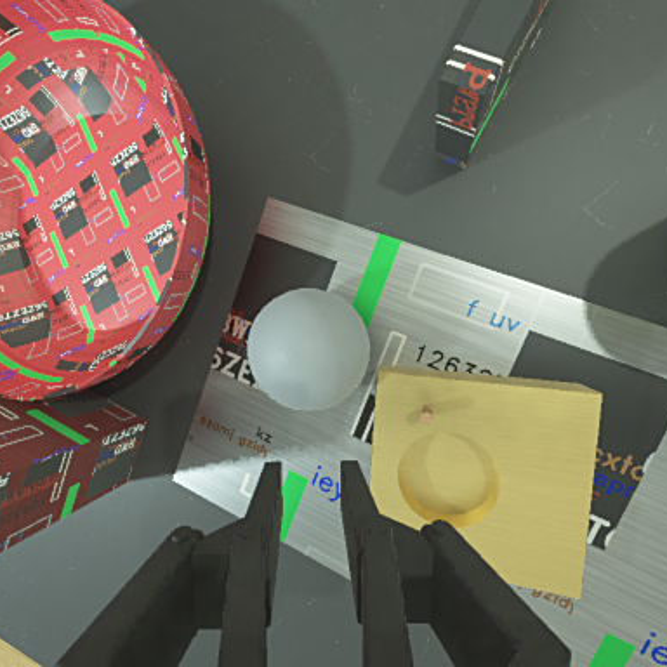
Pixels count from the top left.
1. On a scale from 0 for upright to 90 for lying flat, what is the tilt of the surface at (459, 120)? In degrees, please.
about 0°
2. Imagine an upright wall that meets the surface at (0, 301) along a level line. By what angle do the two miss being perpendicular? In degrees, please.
about 44°
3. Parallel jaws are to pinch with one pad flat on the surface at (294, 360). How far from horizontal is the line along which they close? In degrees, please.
about 83°
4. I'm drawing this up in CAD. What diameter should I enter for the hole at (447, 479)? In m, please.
about 0.05 m
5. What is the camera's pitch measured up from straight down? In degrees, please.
about 13°
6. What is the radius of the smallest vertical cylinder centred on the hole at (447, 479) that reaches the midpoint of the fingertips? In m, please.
about 0.06 m
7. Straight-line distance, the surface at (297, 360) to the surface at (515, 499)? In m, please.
about 0.13 m
